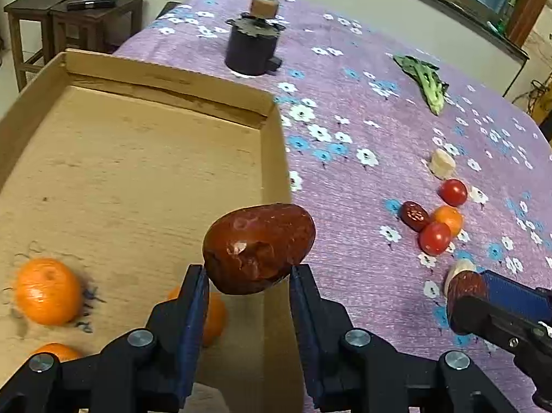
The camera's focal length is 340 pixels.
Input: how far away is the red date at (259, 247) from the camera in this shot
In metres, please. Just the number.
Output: 0.110
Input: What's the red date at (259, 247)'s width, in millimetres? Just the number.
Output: 30
